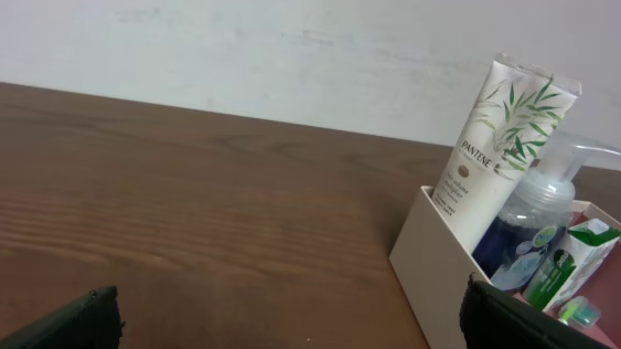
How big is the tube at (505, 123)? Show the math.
Actual size ≈ 12.5 cm
Endpoints: (442, 215), (542, 70)
Apparent size = √((542 − 442)² + (215 − 70)²) = 176 px
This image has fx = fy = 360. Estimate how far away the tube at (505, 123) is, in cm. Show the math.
Distance = focal length × actual size ÷ apparent size = 360 × 12.5 ÷ 176 = 25.6 cm
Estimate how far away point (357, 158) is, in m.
0.56
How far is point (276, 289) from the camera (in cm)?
31.2
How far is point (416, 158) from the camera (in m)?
0.59
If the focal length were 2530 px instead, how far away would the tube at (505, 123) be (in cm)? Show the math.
Distance = focal length × actual size ÷ apparent size = 2530 × 12.5 ÷ 176 = 179.7 cm
